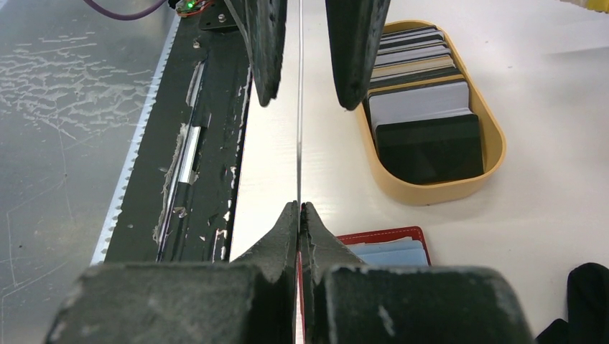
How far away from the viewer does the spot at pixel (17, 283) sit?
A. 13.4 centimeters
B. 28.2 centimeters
B
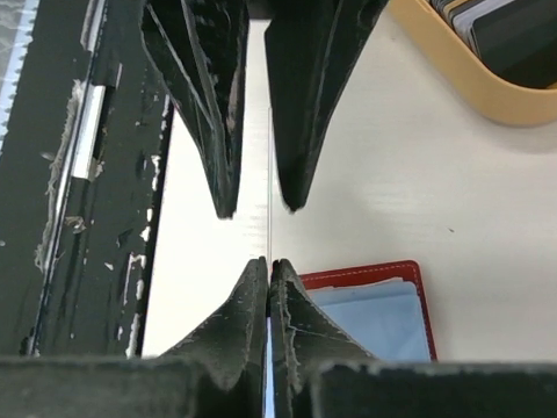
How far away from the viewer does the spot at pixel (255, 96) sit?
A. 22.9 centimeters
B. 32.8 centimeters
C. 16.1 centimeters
B
